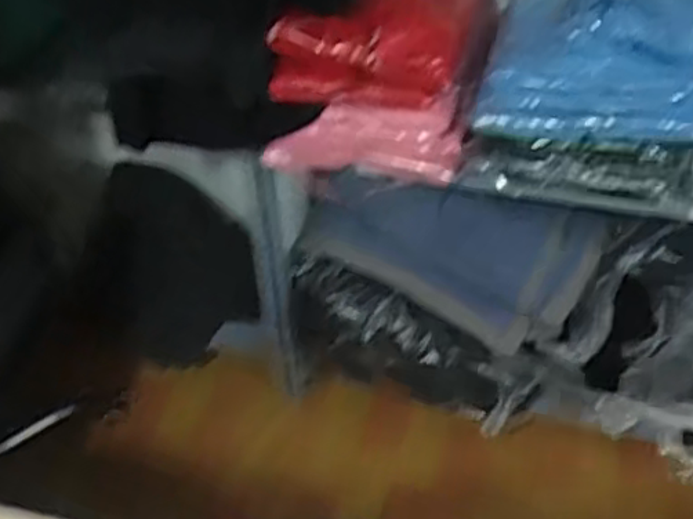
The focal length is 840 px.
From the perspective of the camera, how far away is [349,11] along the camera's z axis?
1.291 metres

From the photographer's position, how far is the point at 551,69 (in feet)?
3.711

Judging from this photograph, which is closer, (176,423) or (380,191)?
(380,191)

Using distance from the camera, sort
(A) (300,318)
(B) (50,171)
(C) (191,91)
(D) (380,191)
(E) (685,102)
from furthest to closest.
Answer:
(B) (50,171) → (A) (300,318) → (D) (380,191) → (C) (191,91) → (E) (685,102)

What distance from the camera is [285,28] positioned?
1158 millimetres

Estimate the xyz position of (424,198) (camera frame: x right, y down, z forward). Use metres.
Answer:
(0.128, -0.101, 1.385)

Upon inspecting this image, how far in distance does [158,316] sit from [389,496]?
68.3 centimetres

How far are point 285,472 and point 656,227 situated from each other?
1007 millimetres

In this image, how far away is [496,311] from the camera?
5.151 ft

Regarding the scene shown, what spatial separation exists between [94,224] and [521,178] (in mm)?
1011

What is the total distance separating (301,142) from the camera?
1.279m

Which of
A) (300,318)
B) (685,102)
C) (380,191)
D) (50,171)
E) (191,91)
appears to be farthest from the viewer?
(50,171)

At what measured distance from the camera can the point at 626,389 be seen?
140.3 cm

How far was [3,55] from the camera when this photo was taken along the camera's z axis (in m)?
1.280

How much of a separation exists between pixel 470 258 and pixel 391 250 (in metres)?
0.141

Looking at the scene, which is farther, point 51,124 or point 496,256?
point 51,124

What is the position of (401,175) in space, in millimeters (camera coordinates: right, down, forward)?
(83, -128, 1292)

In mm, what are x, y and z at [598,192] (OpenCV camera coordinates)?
(363, -96, 1221)

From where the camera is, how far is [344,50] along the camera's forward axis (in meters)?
1.160

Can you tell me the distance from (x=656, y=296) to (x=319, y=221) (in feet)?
1.928

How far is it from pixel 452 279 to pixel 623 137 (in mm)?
467

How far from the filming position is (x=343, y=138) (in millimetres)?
1262

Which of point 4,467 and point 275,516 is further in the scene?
point 275,516
